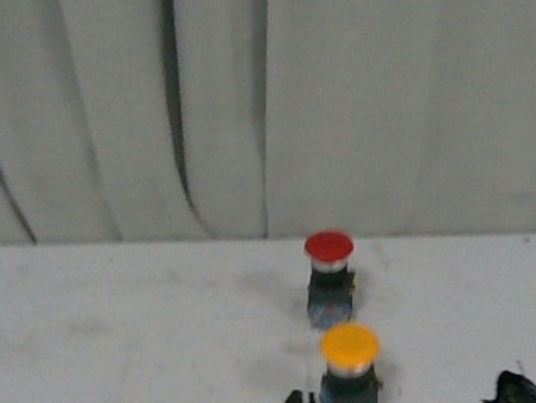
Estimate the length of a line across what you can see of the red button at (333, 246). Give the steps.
True size: about 3.8 cm
Endpoints: (305, 246), (353, 246)
Size in pixels = 353 - 305 = 48 px
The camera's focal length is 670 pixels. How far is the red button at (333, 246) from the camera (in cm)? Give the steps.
Depth = focal length * true size / size in pixels = 670 * 3.8 / 48 = 53.0 cm
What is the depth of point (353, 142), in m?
0.557
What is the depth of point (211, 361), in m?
0.536
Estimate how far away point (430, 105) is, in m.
0.540
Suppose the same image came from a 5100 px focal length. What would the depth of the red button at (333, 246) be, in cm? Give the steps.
Depth = focal length * true size / size in pixels = 5100 * 3.8 / 48 = 403.8 cm
